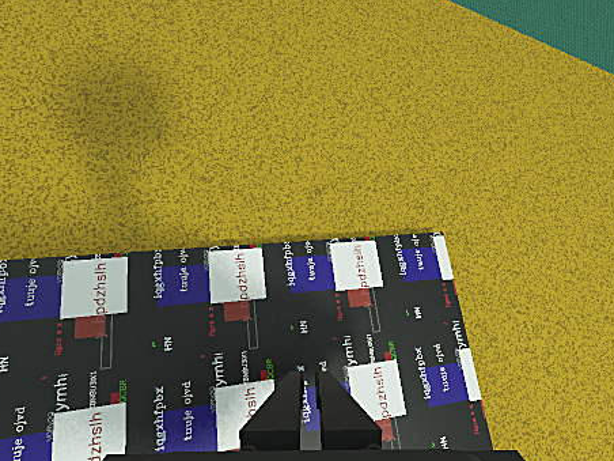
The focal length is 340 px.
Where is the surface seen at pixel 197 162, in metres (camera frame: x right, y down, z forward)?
(-0.066, -0.041, 0.208)

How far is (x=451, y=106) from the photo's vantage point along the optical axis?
266 mm

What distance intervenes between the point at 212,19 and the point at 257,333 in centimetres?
21.5

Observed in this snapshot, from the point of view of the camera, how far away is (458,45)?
28.8 cm

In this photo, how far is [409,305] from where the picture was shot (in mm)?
199

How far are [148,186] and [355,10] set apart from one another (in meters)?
0.212

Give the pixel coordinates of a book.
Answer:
(215, 352)

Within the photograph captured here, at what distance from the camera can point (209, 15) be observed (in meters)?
0.242

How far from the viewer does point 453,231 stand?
23.3 centimetres

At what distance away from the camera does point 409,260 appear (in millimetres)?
208

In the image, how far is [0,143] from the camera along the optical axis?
0.610 feet

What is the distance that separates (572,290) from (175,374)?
0.263 metres

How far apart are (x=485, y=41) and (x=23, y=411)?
15.55 inches

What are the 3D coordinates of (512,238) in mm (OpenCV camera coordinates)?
(145, 6, 242)

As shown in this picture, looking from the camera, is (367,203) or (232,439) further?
(367,203)

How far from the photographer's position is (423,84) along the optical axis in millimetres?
266

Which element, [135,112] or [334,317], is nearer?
[334,317]
